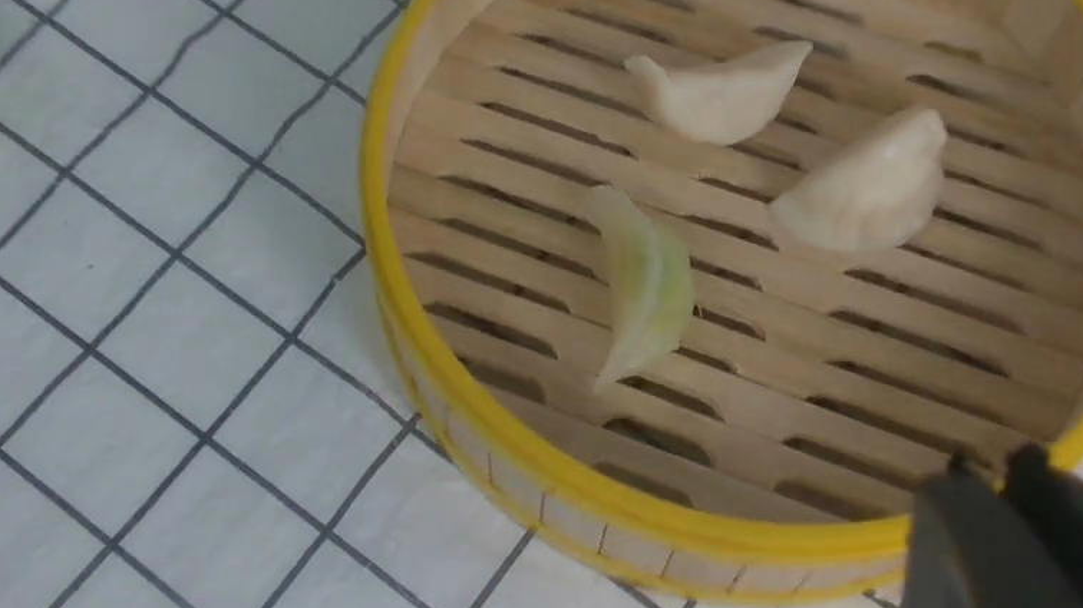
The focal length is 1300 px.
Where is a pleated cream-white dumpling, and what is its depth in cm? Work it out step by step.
Pixel: (855, 208)
Endpoints: (805, 242), (941, 149)
Size in pixels = sqrt((941 - 805)**2 + (242 - 149)**2) = 165 px
Real size ~ 4.7 cm
Distance from the camera = focal length * real size / size in pixels = 1300 * 4.7 / 165 = 37.0 cm
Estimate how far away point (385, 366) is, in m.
0.401
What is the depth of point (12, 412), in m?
0.398
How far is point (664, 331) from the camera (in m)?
0.366
